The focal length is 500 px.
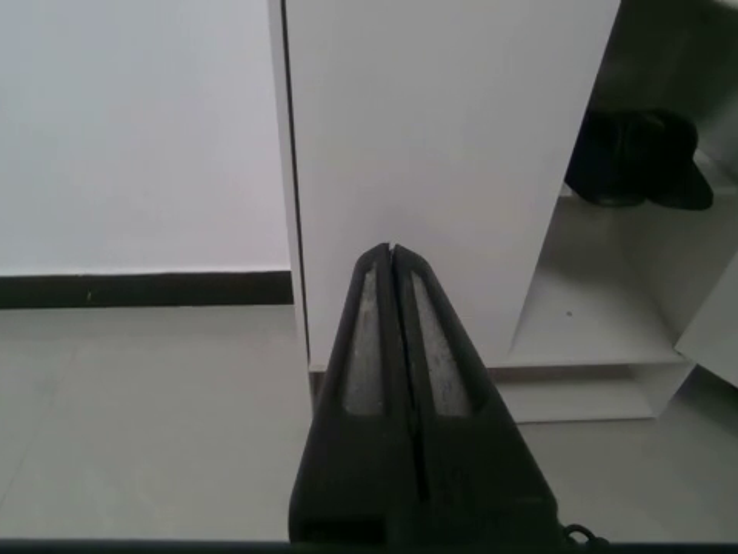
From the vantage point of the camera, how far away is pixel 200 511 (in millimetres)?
698

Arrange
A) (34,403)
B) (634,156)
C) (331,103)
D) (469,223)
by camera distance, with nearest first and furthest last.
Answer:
(331,103) < (469,223) < (634,156) < (34,403)

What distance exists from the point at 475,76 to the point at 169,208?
0.59 metres

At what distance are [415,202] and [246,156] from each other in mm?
386

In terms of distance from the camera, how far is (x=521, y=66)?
1.481ft

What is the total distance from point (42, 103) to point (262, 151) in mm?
329

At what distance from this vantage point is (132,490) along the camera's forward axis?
714 millimetres

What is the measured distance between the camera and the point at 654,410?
2.741 feet

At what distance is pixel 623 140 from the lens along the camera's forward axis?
0.68 meters

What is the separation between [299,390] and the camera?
0.84 m

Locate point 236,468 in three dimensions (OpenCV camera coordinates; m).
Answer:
(-0.201, 0.288, 0.745)

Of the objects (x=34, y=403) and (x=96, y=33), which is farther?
(x=34, y=403)

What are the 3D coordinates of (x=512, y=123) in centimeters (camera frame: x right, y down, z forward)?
(13.6, -14.5, 48.4)

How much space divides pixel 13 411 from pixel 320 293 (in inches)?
23.68

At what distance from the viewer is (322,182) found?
1.641ft

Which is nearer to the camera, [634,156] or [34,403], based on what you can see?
[634,156]

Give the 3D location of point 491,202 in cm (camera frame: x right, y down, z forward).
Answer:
(12.8, -7.9, 53.7)

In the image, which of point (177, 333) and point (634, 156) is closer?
point (634, 156)

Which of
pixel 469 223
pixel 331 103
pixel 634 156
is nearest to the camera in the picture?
pixel 331 103

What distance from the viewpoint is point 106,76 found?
28.10 inches

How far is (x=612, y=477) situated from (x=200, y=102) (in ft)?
2.77

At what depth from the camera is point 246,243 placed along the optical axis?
0.90 metres

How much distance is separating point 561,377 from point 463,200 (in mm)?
475
